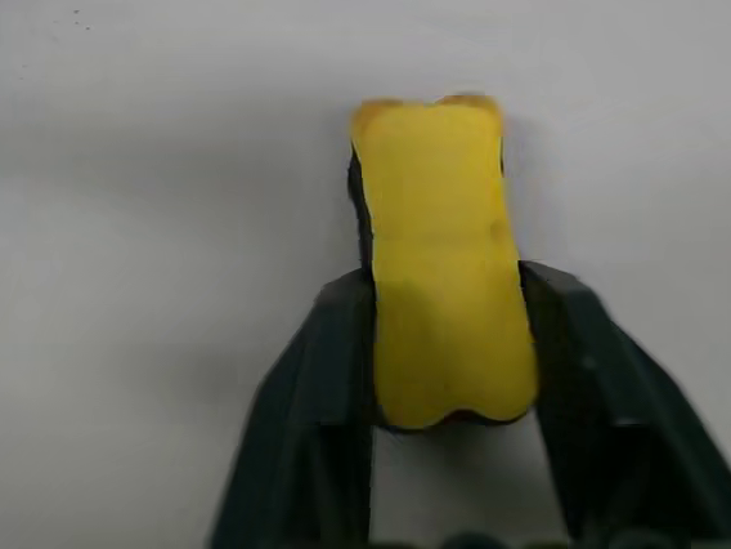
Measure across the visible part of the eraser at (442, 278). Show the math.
Physical size ≈ 6.1 cm
Opposite edges: (422, 103), (459, 412)
Size in pixels = √((459 − 422)² + (412 − 103)²) = 311 px
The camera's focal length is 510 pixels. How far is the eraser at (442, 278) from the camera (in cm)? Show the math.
Distance = focal length × physical size / size in pixels = 510 × 6.1 / 311 = 10.0 cm
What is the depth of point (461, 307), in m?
0.089
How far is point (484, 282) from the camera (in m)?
0.091
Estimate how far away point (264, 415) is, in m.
0.063
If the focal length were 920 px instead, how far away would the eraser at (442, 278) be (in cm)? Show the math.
Distance = focal length × physical size / size in pixels = 920 × 6.1 / 311 = 18.0 cm
